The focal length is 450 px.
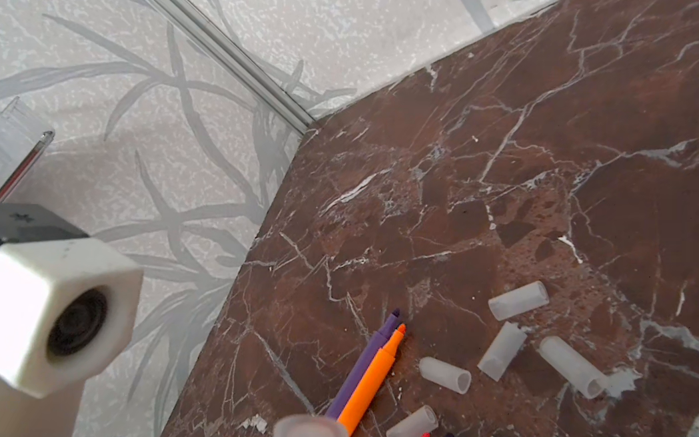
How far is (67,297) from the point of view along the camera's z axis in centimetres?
9.8

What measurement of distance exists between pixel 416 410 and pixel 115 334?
0.898 ft

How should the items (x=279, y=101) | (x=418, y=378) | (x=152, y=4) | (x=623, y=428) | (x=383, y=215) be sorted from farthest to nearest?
1. (x=279, y=101)
2. (x=152, y=4)
3. (x=383, y=215)
4. (x=418, y=378)
5. (x=623, y=428)

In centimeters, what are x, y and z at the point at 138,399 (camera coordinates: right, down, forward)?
(-32.3, 25.8, 65.1)

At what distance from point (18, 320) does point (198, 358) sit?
60.2 centimetres

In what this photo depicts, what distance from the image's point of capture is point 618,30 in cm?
41.3

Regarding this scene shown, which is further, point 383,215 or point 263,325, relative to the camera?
point 263,325

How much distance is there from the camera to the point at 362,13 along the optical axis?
64.4 cm

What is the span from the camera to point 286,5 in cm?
68.0

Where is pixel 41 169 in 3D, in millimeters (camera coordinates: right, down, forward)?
(-440, -65, 596)

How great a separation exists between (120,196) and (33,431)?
60.9 centimetres

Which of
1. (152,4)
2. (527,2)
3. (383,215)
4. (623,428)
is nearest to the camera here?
(623,428)

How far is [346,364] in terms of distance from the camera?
425 mm

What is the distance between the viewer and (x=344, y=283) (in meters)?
0.495

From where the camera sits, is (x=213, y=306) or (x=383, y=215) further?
(x=213, y=306)

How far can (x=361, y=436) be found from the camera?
0.368 meters

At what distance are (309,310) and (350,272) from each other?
0.213 feet

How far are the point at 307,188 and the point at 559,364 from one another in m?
0.470

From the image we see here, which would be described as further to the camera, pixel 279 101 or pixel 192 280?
pixel 279 101

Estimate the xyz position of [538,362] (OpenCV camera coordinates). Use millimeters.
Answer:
(119, 87, 304)

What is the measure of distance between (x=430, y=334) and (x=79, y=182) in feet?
1.791

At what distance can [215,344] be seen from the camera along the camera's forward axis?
63.5cm

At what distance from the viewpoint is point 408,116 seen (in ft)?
1.931
